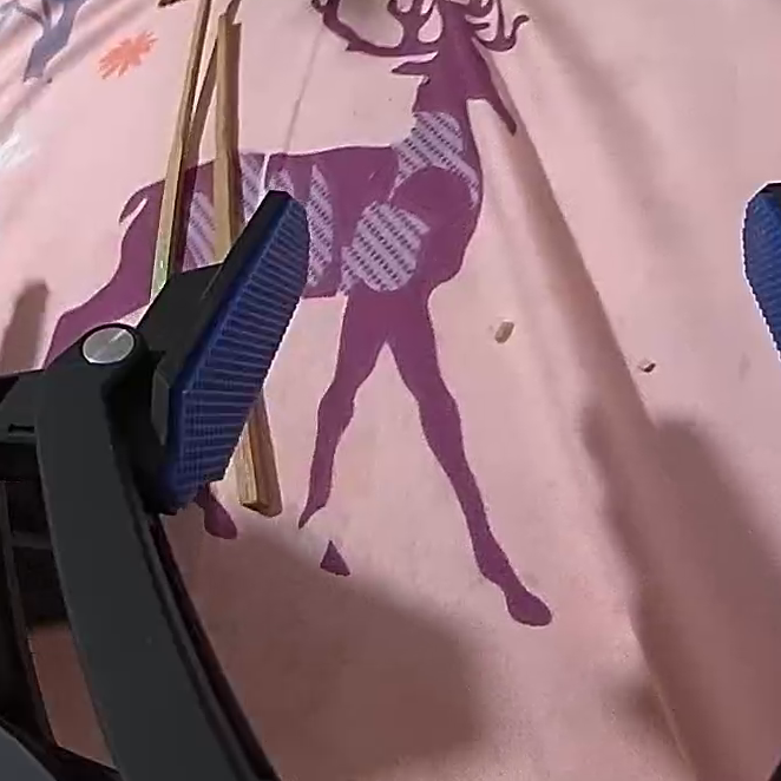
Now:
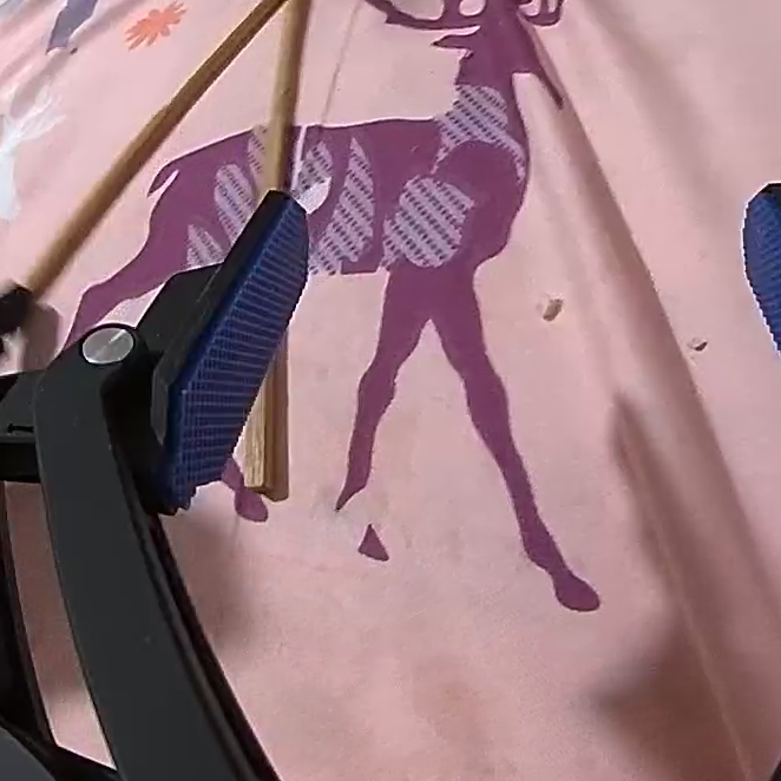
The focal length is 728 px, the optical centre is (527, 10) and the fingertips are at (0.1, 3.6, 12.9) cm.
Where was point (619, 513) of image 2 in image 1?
[569, 530]
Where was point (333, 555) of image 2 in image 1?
[296, 570]
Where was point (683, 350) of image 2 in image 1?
[632, 371]
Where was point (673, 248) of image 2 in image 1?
[622, 270]
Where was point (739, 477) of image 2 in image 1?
[688, 494]
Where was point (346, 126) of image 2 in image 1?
[307, 154]
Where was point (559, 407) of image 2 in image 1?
[510, 427]
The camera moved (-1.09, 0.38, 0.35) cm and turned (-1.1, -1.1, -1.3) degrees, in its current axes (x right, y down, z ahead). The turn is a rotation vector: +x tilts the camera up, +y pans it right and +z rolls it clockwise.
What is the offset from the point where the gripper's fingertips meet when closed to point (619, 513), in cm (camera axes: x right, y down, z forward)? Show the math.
In image 1: (569, 530)
Lens distortion: too large to triangulate
Depth by eye: about 13.3 cm
Right of the camera: about 2.1 cm
Down from the camera: about 11.2 cm
From the fingertips = (right, down, depth) - fingertips = (2.1, 11.2, 13.3) - (0.1, 3.6, 12.9) = (2.0, 7.6, 0.4) cm
Between the fingers? no
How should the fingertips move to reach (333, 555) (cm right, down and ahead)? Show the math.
In image 1: (296, 570)
Lens distortion: too large to triangulate
Depth by eye: about 13.4 cm
Right of the camera: about -4.7 cm
Down from the camera: about 13.1 cm
From the fingertips = (right, down, depth) - fingertips = (-4.7, 13.1, 13.4) - (0.1, 3.6, 12.9) = (-4.8, 9.5, 0.5) cm
Between the fingers? no
